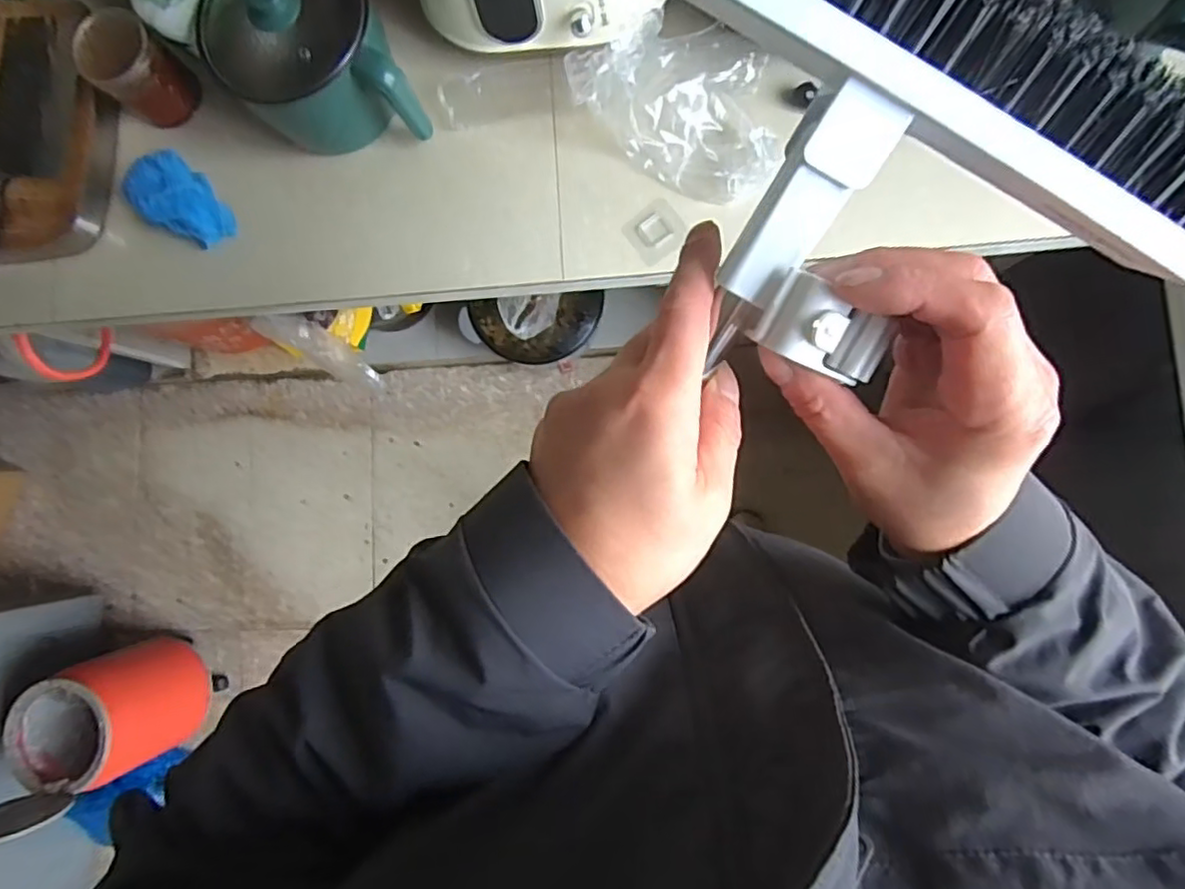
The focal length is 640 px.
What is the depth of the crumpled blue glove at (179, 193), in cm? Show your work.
Edge pixels: (136, 158), (233, 237)
True size ≈ 14.0 cm
Size in pixels = √((233 - 136)² + (237 - 158)²) = 125 px
Distance from the camera = focal length × true size / size in pixels = 640 × 14.0 / 125 = 71.7 cm
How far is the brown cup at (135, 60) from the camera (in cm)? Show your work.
Edge pixels: (82, 19), (184, 123)
True size ≈ 16.0 cm
Size in pixels = √((184 - 82)² + (123 - 19)²) = 146 px
Distance from the camera = focal length × true size / size in pixels = 640 × 16.0 / 146 = 70.1 cm
